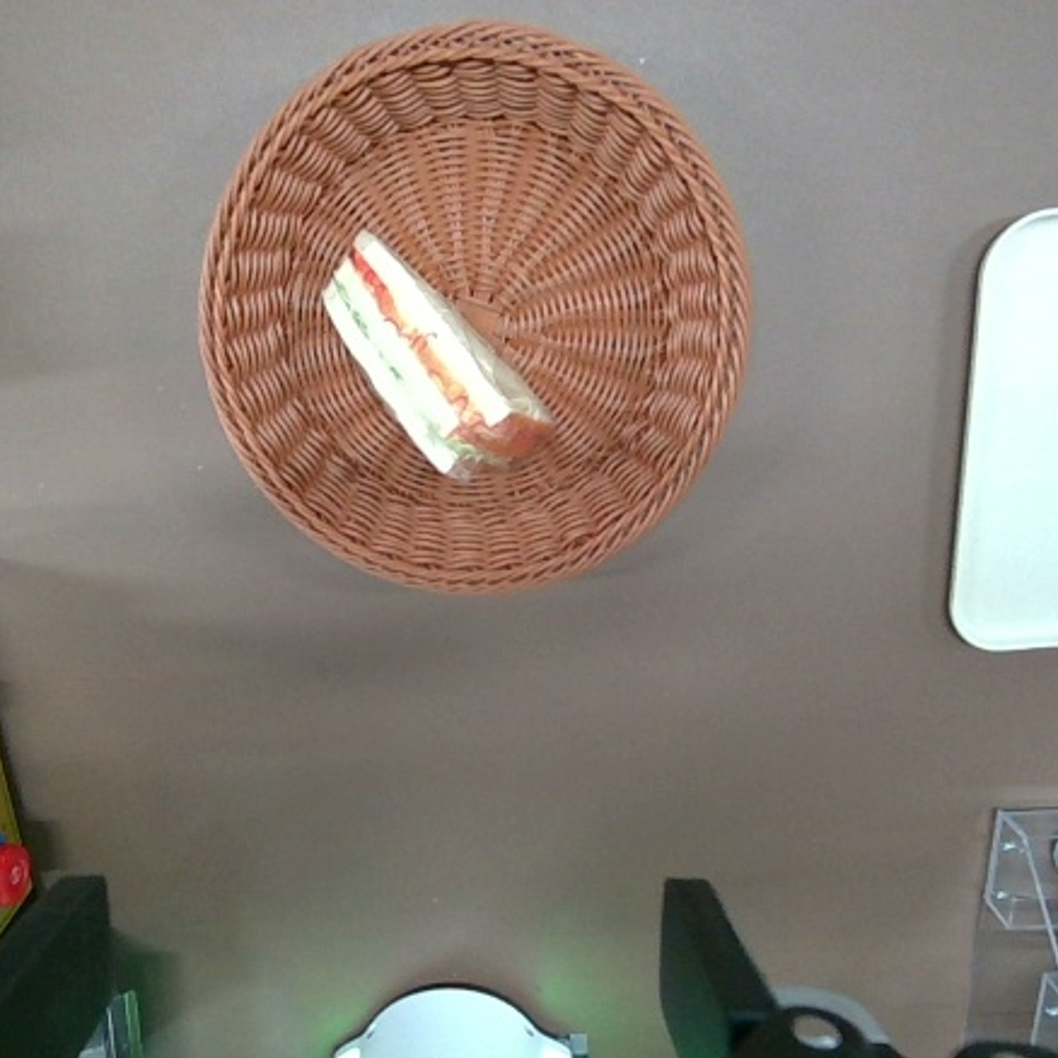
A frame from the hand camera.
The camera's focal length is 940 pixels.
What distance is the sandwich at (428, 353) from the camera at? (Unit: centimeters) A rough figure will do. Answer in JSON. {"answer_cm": 46}
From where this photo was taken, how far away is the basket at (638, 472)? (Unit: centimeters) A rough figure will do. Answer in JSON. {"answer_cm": 54}
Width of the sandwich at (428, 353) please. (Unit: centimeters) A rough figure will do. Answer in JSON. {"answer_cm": 6}
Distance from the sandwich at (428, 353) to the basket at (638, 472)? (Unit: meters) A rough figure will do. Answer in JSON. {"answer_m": 0.15}
